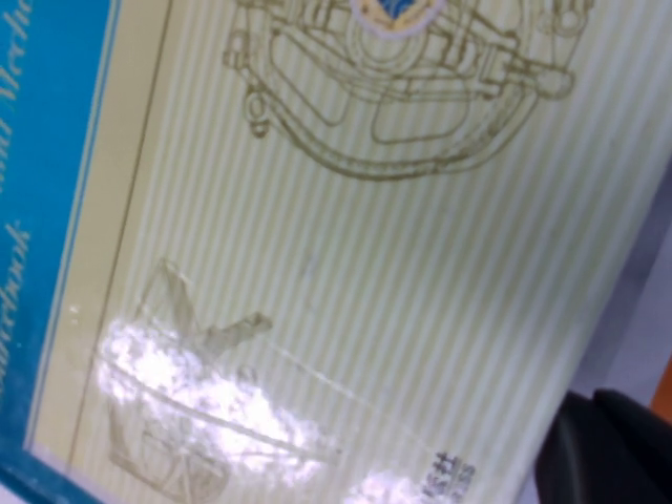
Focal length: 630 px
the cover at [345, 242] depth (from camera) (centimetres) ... 11.8
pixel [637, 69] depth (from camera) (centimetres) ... 9.7
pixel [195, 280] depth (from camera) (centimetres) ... 13.2
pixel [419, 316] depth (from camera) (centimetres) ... 11.4
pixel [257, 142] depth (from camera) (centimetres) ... 12.3
